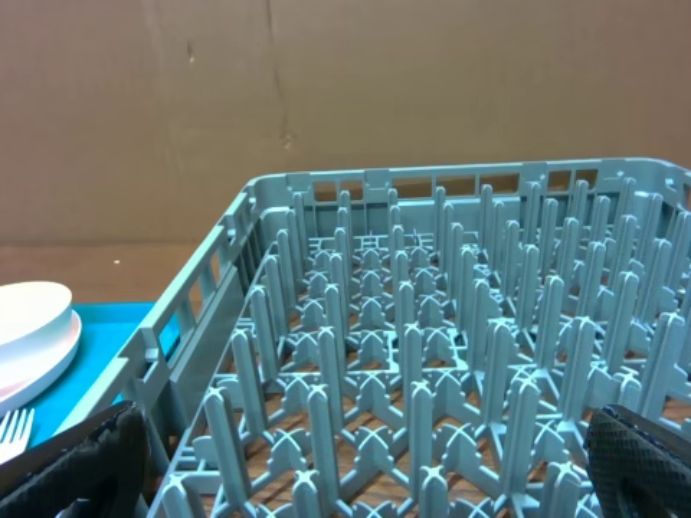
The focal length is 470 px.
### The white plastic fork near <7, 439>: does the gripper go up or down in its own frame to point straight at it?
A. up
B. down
B

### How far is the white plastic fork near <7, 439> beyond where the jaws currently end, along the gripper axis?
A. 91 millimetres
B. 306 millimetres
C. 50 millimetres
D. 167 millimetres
D

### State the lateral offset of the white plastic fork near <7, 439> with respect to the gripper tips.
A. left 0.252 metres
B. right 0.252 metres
A

